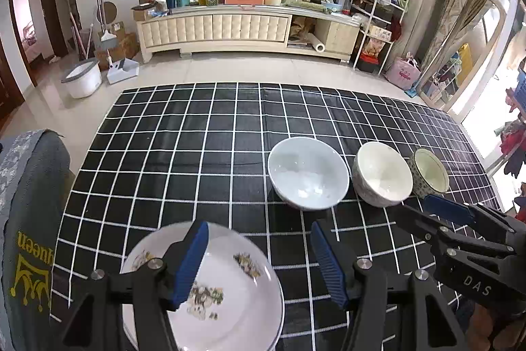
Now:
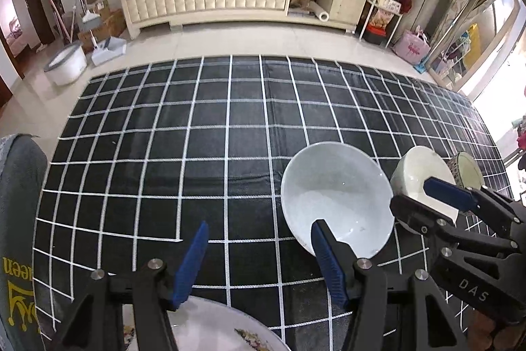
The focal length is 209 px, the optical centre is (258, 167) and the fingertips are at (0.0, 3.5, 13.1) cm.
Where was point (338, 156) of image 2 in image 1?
[309, 149]
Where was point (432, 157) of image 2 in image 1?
[390, 152]
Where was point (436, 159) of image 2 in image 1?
[394, 154]
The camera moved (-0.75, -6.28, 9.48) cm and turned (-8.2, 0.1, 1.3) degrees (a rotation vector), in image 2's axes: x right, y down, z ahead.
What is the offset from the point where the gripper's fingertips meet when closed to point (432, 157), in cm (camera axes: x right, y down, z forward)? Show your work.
Same point in image 1: (390, 152)
Lens distortion: too large to triangulate
Estimated depth ≈ 20.1 cm
Right of the camera ≈ 22.6 cm
Down from the camera ≈ -1.2 cm
From the fingertips = (right, down, depth) - fingertips = (22.6, -1.2, 20.1) - (0.0, 3.5, 13.1) = (22.6, -4.7, 7.0) cm
Between the fingers? no
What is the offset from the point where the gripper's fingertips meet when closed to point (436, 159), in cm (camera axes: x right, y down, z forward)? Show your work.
Same point in image 1: (394, 154)
Lens distortion: too large to triangulate
Estimated depth ≈ 19.9 cm
Right of the camera ≈ 23.5 cm
Down from the camera ≈ -1.0 cm
From the fingertips = (right, down, depth) - fingertips = (23.5, -1.0, 19.9) - (0.0, 3.5, 13.1) = (23.5, -4.5, 6.8) cm
Between the fingers? no
